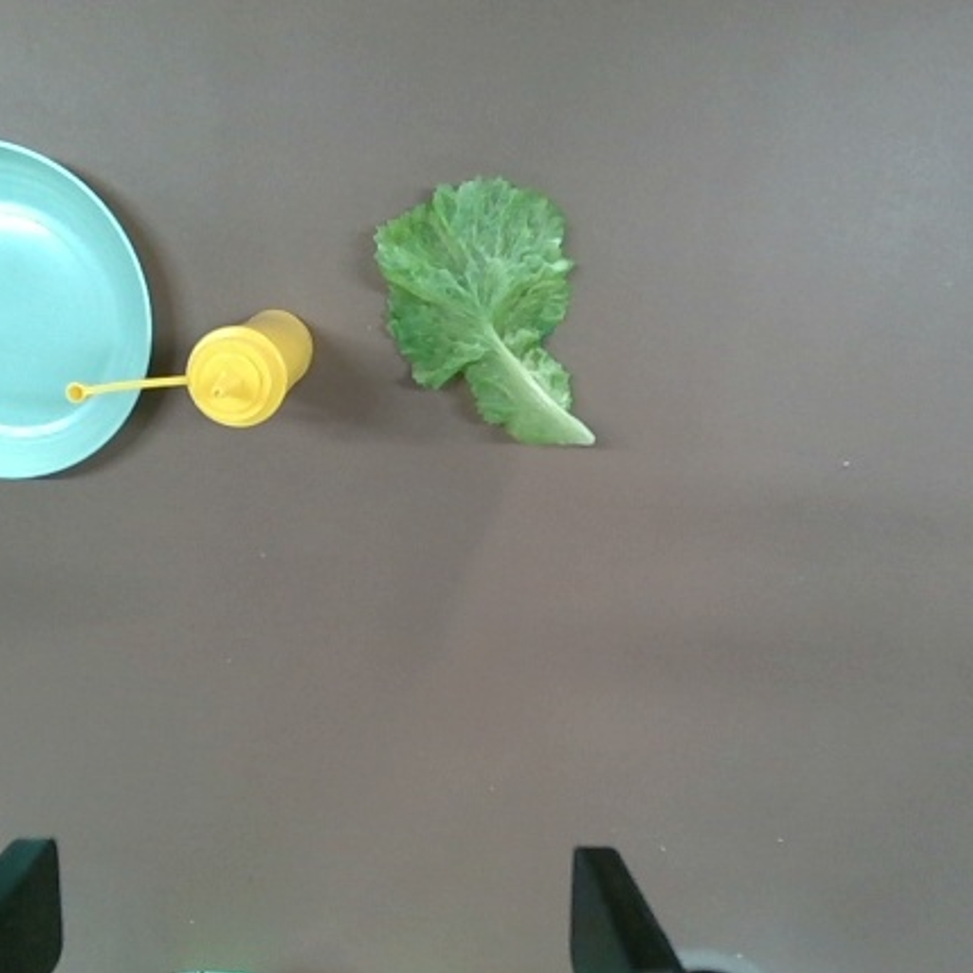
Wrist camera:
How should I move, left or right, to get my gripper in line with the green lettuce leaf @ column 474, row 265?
Right, that's it.
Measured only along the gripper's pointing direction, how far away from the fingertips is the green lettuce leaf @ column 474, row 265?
Approximately 36.9 cm.
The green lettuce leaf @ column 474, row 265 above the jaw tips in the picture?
Yes.
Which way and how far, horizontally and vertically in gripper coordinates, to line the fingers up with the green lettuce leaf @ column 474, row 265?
The gripper should go 6.8 cm right and 18.2 cm up.
